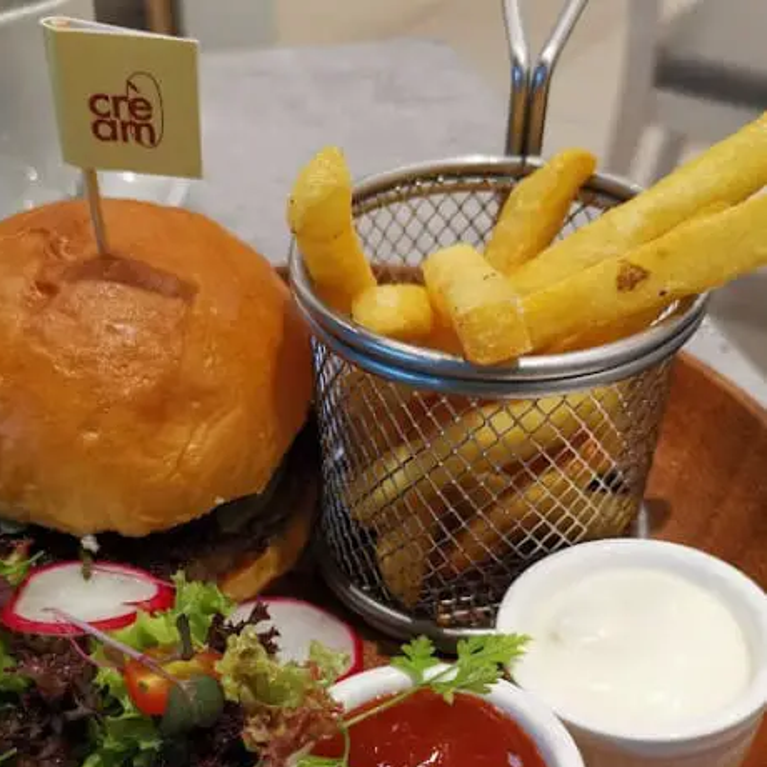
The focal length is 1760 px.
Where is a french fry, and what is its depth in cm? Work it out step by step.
Position in the image: (474, 447)
Edges: (347, 497), (614, 394)
Size in pixels = sqrt((614 - 347)**2 + (497 - 394)**2) = 286 px
True size ~ 6.8 cm
Depth = focal length * true size / size in pixels = 1760 * 6.8 / 286 = 41.8 cm
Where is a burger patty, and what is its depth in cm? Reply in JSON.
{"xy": [170, 546], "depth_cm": 44.3}
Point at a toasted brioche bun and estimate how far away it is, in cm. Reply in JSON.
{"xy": [104, 370], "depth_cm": 42.3}
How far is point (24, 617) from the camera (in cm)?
39.2
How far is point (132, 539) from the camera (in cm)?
44.3
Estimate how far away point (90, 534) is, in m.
0.43
